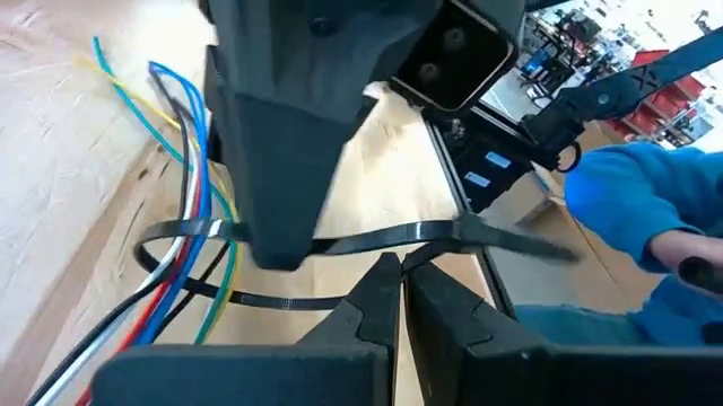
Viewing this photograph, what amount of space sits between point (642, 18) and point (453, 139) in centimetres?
337.0

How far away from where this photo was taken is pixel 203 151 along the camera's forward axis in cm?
20.0

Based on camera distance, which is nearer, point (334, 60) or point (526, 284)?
point (334, 60)

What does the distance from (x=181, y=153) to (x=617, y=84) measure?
0.57 metres

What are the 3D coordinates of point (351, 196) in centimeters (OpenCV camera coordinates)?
(-0.9, -0.7, 25.9)

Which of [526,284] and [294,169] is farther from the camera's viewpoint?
[526,284]

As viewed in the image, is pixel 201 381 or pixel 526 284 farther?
pixel 526 284

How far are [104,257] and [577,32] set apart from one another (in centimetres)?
387.7

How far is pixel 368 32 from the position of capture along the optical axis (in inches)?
4.25

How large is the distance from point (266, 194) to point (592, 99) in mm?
582

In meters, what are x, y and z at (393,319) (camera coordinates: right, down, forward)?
(0.005, 0.020, 0.066)

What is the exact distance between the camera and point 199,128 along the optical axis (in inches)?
8.26

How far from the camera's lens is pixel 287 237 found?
0.309 ft

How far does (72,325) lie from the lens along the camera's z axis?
12.5 cm

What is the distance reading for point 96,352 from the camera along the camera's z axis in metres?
0.12

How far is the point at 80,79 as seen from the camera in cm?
19.3

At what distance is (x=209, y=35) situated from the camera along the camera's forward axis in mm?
294
